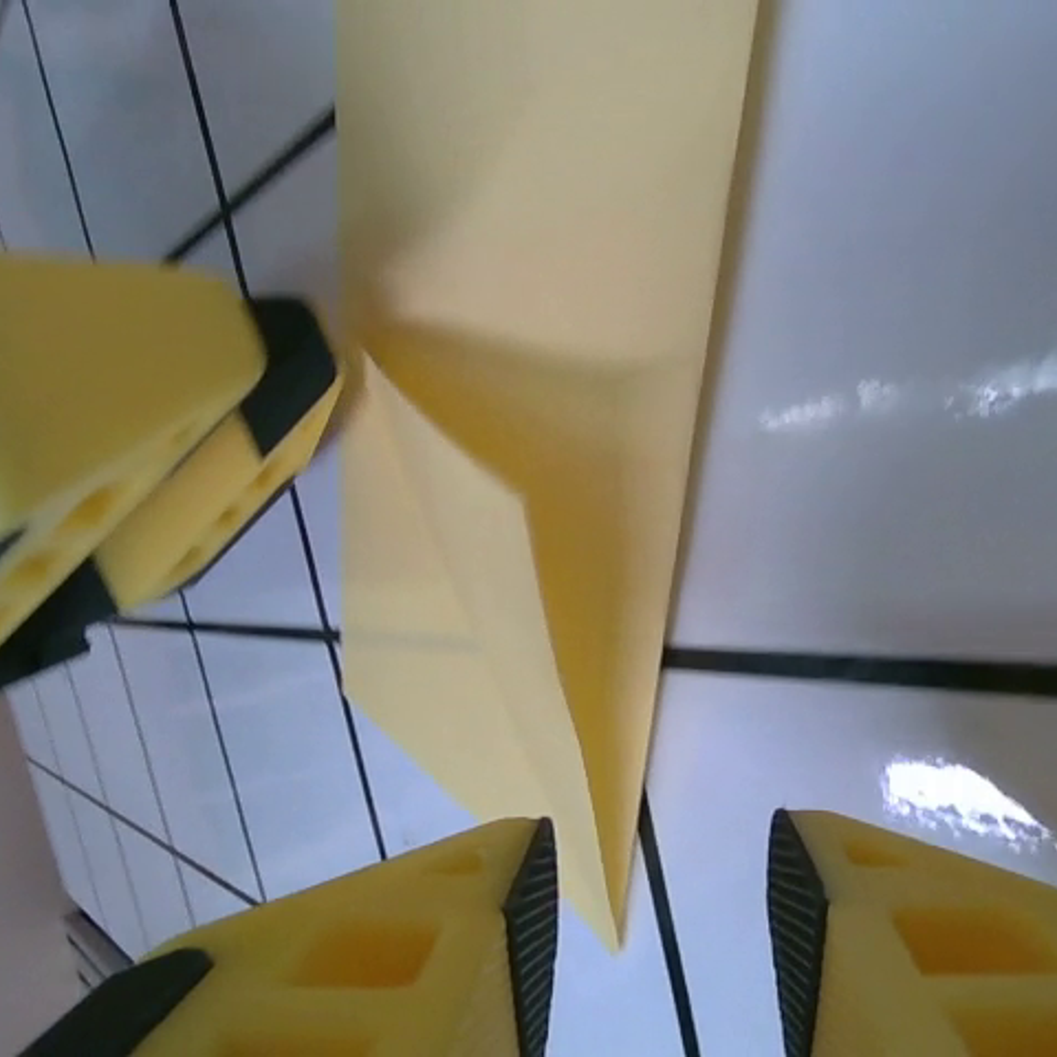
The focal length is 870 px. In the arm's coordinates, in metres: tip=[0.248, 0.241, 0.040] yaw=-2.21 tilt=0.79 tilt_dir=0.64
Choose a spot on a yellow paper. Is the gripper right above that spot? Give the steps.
Yellow paper: at (540, 148)
Going straight down, the gripper lands at: (821, 756)
Gap right in the image ≈ -0.047 m
Gap up in the image ≈ 0.081 m
Image right, in the arm's axes = (cos(yaw), sin(yaw)) = (cos(-2.21), sin(-2.21)) = (-0.597, -0.803)
Image up, in the arm's axes = (-sin(yaw), cos(yaw)) = (0.803, -0.597)
Move = gap right · image right + gap up · image up = -0.047 · (-0.597, -0.803) + 0.081 · (0.803, -0.597) = (0.093, -0.011) m
Goal = tip + move = (0.248, 0.241) + (0.093, -0.011) = (0.341, 0.230) m
Length of the move = √(0.093² + (-0.011)²) = 0.094 m
Lined up (within 0.02 m)? 0.094 ≥ 0.02, so no
